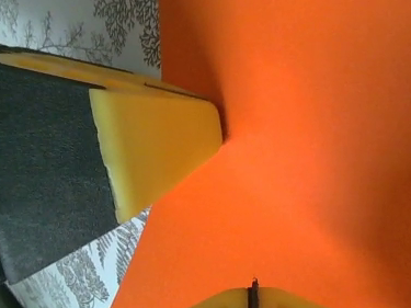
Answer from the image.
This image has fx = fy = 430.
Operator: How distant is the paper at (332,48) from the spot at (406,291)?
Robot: 0.059 m
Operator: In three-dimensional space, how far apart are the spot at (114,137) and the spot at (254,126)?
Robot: 0.039 m
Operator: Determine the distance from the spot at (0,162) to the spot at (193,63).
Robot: 0.061 m
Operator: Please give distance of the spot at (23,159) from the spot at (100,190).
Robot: 0.019 m
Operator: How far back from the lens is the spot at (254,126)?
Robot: 0.121 m
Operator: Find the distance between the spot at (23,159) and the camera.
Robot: 0.108 m
